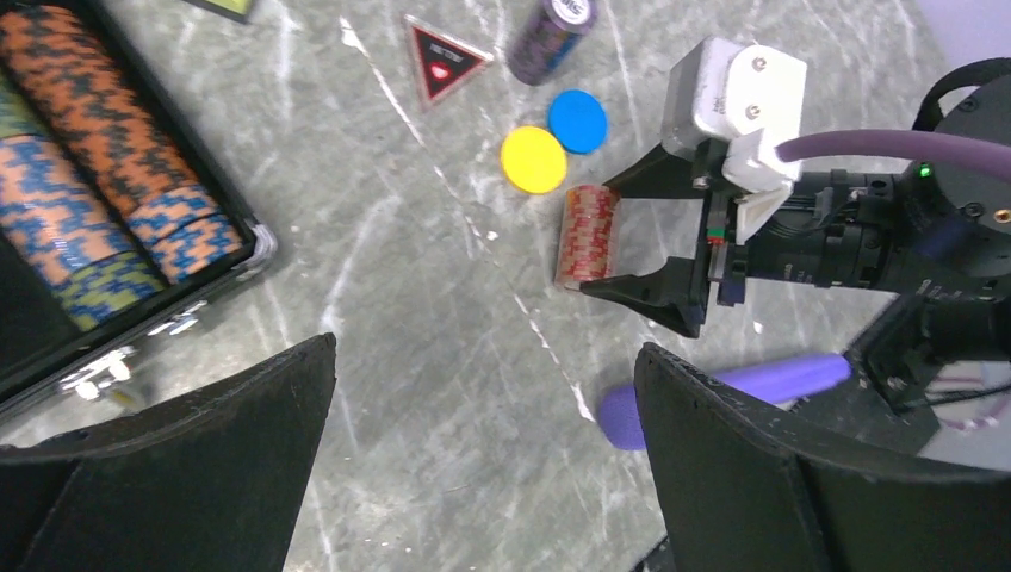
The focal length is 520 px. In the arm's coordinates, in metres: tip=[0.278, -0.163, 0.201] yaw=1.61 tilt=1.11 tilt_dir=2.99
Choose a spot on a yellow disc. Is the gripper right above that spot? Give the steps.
Yellow disc: pixel (535, 166)
Spot straight below the gripper: (389, 367)
Offset right in the picture ~ 0.096 m
Offset up in the picture ~ 0.145 m
Picture right, in the arm's axes = (cos(yaw), sin(yaw)) = (cos(1.61), sin(1.61)) = (-0.039, 0.999)
Picture up, in the arm's axes = (-sin(yaw), cos(yaw)) = (-0.999, -0.039)
Move = offset right * picture right + offset up * picture up = 0.096 * (-0.039, 0.999) + 0.145 * (-0.999, -0.039) = (-0.149, 0.090) m
New position = tip + move = (0.278, -0.163) + (-0.149, 0.090) = (0.129, -0.073) m
Length of the move = sqrt((-0.149)**2 + 0.090**2) = 0.174 m
Lined up (within 0.02 m)? 0.174 >= 0.02, so no
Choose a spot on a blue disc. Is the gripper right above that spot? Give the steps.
Blue disc: pixel (577, 118)
Spot straight below the gripper: (389, 367)
Offset right in the picture ~ 0.129 m
Offset up in the picture ~ 0.189 m
Picture right, in the arm's axes = (cos(yaw), sin(yaw)) = (cos(1.61), sin(1.61)) = (-0.039, 0.999)
Picture up, in the arm's axes = (-sin(yaw), cos(yaw)) = (-0.999, -0.039)
Move = offset right * picture right + offset up * picture up = 0.129 * (-0.039, 0.999) + 0.189 * (-0.999, -0.039) = (-0.194, 0.122) m
New position = tip + move = (0.278, -0.163) + (-0.194, 0.122) = (0.084, -0.041) m
Length of the move = sqrt((-0.194)**2 + 0.122**2) = 0.229 m
Lined up (within 0.02 m)? 0.229 >= 0.02, so no
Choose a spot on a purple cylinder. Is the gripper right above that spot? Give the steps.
Purple cylinder: pixel (545, 54)
Spot straight below the gripper: (389, 367)
Offset right in the picture ~ 0.086 m
Offset up in the picture ~ 0.211 m
Picture right, in the arm's axes = (cos(yaw), sin(yaw)) = (cos(1.61), sin(1.61)) = (-0.039, 0.999)
Picture up, in the arm's axes = (-sin(yaw), cos(yaw)) = (-0.999, -0.039)
Move = offset right * picture right + offset up * picture up = 0.086 * (-0.039, 0.999) + 0.211 * (-0.999, -0.039) = (-0.214, 0.078) m
New position = tip + move = (0.278, -0.163) + (-0.214, 0.078) = (0.064, -0.085) m
Length of the move = sqrt((-0.214)**2 + 0.078**2) = 0.228 m
Lined up (within 0.02 m)? 0.228 >= 0.02, so no
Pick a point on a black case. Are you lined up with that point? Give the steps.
Black case: pixel (57, 360)
Spot straight below the gripper: (389, 367)
Offset right in the picture ~ -0.156 m
Offset up in the picture ~ -0.002 m
Picture right, in the arm's axes = (cos(yaw), sin(yaw)) = (cos(1.61), sin(1.61)) = (-0.039, 0.999)
Picture up, in the arm's axes = (-sin(yaw), cos(yaw)) = (-0.999, -0.039)
Move = offset right * picture right + offset up * picture up = -0.156 * (-0.039, 0.999) + (-0.002) * (-0.999, -0.039) = (0.008, -0.156) m
New position = tip + move = (0.278, -0.163) + (0.008, -0.156) = (0.286, -0.319) m
Length of the move = sqrt(0.008**2 + (-0.156)**2) = 0.156 m
Lined up (within 0.02 m)? 0.156 >= 0.02, so no
